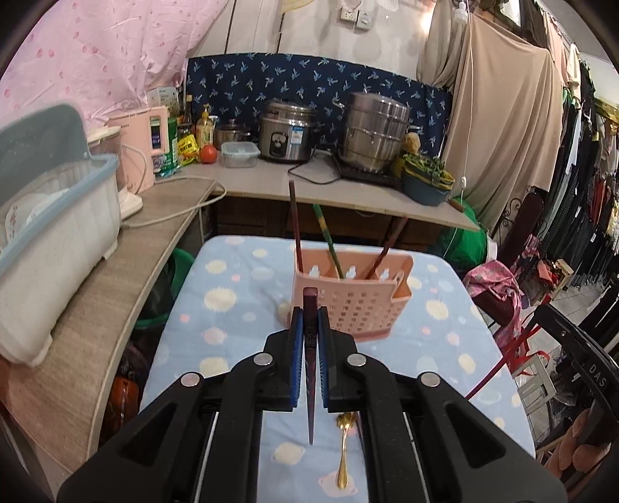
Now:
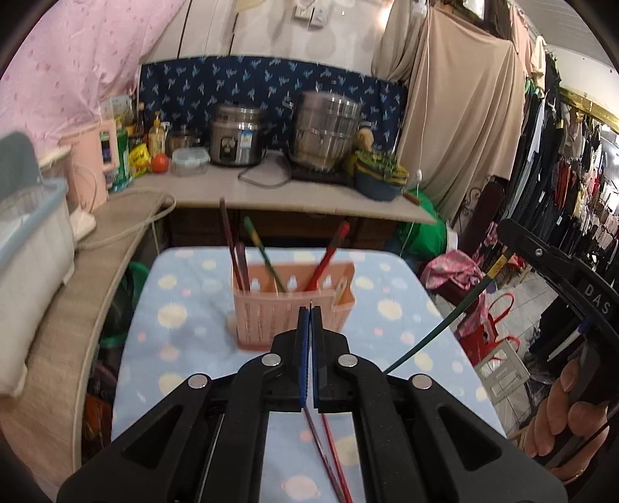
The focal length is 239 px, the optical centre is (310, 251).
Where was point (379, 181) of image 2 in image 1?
[426, 184]
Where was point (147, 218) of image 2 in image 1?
[197, 203]
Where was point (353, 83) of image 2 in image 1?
[399, 87]
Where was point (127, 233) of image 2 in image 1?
[176, 215]
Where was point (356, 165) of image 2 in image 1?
[404, 168]
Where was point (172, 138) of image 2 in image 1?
[220, 131]
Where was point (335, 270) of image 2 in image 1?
[393, 263]
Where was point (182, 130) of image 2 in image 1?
[230, 124]
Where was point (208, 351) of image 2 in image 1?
[256, 337]
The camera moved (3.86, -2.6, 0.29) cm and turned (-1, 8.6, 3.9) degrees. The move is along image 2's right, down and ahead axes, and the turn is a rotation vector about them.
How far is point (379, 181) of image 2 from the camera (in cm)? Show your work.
Match in image 1: (426, 184)
Lens distortion: too large to triangulate
Depth by eye ≈ 86.8 cm
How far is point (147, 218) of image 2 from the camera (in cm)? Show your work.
Match in image 1: (197, 203)
Lens distortion: too large to triangulate
Depth by eye ≈ 49.6 cm
